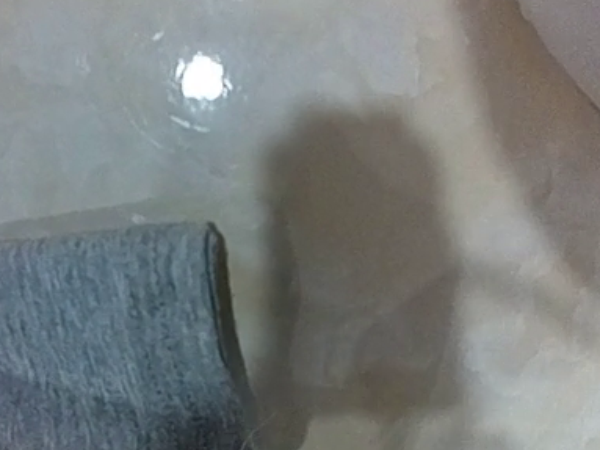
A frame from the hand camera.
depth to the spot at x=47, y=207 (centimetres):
11.2
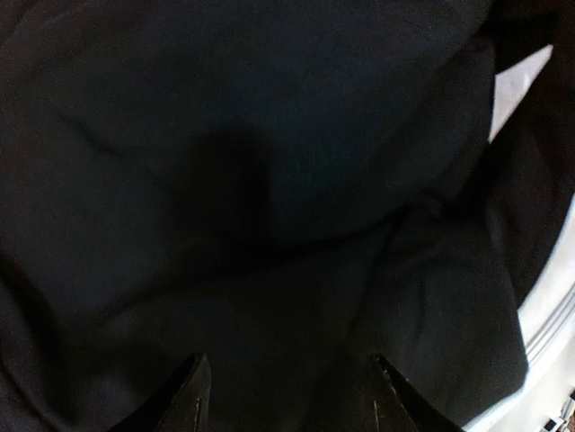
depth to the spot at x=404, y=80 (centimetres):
14.3
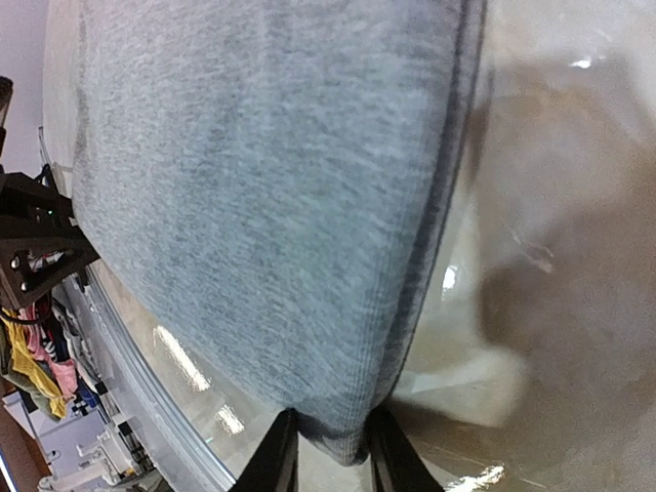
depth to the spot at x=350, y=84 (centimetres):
6.3
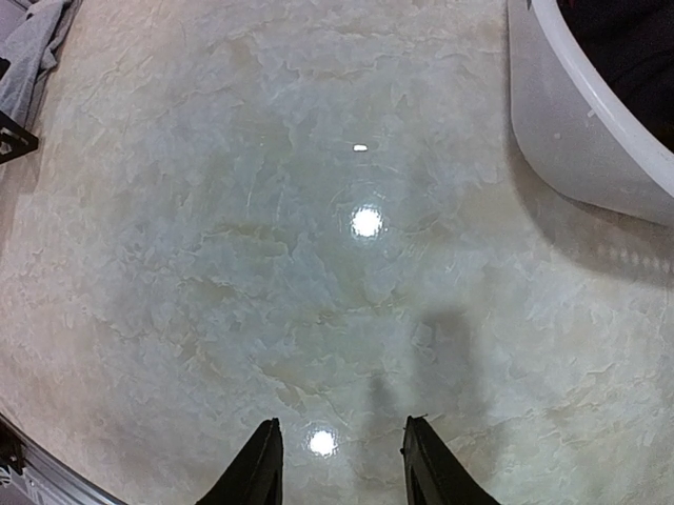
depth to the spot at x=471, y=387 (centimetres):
24.3
